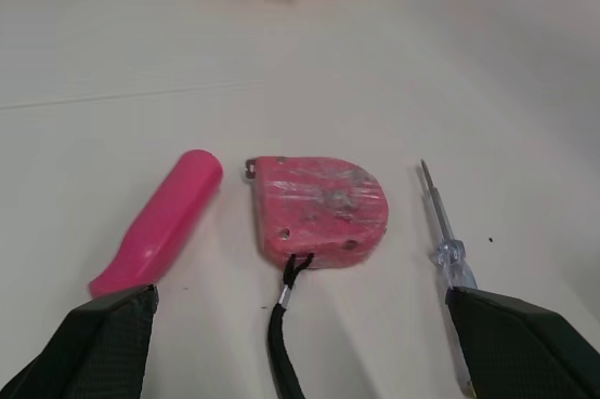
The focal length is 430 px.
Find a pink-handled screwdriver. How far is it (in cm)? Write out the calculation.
Pixel: (160, 224)
Endpoints: (138, 215), (183, 247)
Size in pixels = √((183 - 138)² + (247 - 215)²) = 55 px
True size ≈ 2.1 cm
Depth = focal length · true size / size in pixels = 430 · 2.1 / 55 = 16.4 cm
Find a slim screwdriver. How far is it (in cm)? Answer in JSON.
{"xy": [445, 233], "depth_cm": 18.8}
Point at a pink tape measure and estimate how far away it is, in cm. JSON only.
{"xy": [321, 210], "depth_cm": 17.9}
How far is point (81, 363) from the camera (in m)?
0.07
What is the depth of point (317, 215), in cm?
17.8
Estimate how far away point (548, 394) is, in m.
0.07
